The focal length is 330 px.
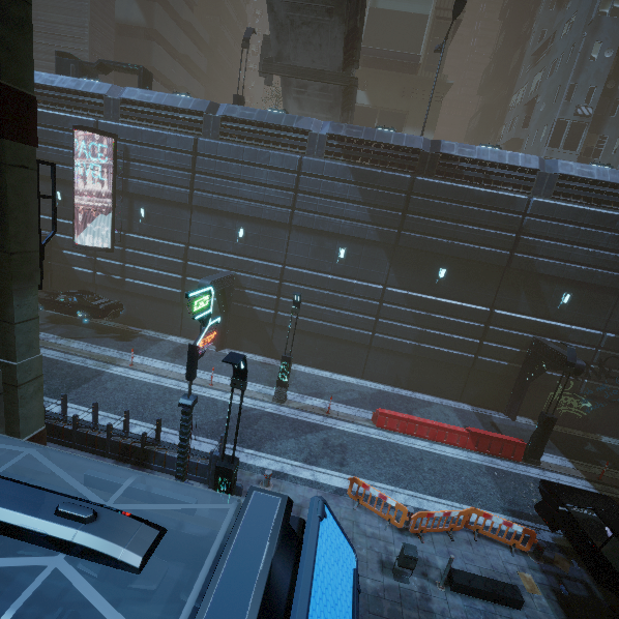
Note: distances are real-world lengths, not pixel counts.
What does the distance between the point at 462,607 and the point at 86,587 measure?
30.2ft

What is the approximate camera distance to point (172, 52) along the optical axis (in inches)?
1397

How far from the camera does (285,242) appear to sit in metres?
19.3

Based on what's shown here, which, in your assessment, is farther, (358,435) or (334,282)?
(334,282)

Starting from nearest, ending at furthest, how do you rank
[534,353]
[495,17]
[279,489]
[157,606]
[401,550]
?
[157,606]
[401,550]
[279,489]
[534,353]
[495,17]

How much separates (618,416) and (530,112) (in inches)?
1217

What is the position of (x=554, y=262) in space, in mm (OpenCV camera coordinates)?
(12862, -2464, 17385)

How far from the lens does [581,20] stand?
87.9 feet

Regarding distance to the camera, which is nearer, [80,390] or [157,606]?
[157,606]

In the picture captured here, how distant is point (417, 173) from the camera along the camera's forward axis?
17.7m

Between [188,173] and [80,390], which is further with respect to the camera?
[188,173]

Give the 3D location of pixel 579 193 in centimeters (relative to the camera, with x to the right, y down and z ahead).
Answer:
(1375, -592, 1692)

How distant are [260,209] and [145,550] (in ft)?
56.4

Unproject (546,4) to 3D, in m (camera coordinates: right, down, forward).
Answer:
(24.39, -31.38, 34.55)

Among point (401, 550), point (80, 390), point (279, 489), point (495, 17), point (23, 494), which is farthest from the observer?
point (495, 17)

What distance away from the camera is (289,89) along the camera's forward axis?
22.7m

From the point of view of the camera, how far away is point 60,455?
35.0 feet

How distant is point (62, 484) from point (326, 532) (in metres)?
4.74

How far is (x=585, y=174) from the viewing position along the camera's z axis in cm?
1687

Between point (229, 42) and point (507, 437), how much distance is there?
57.7m

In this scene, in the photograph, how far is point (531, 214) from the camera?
673 inches

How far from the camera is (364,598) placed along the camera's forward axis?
26.7ft

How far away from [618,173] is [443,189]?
8.76 meters
